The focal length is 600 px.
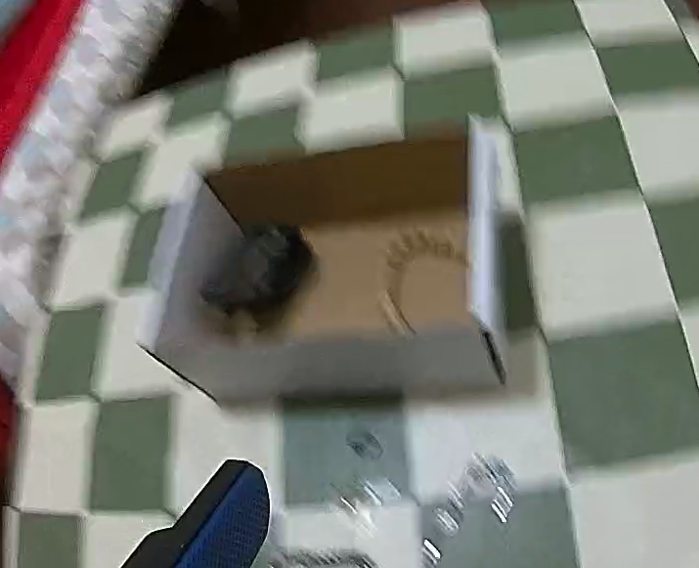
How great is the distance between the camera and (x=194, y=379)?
332mm

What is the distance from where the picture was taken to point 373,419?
1.037 feet

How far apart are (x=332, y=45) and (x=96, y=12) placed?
0.431m

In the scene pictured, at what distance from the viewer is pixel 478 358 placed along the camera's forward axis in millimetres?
271

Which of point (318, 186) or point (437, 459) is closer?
point (437, 459)

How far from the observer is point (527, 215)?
0.347 m

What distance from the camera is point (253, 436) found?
336 millimetres

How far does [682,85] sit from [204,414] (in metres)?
0.387

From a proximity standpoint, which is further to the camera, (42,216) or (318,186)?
(42,216)

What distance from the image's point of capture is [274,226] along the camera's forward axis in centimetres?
35.7

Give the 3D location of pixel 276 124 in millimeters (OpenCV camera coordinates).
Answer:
(-62, -124, 468)

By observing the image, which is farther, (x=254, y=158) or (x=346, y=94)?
(x=346, y=94)

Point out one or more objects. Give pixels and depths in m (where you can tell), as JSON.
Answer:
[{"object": "beaded bracelet", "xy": [418, 265]}, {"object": "green-and-white checkered table", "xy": [664, 237], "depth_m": 0.309}, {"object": "cardboard box", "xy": [364, 360], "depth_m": 0.284}]

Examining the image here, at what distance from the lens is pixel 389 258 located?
35.7cm

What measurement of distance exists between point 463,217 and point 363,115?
13.2 cm

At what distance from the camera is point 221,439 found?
34.3 cm

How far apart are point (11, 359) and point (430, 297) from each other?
1.325 feet

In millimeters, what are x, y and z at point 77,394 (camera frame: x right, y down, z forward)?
(-201, 75, 401)
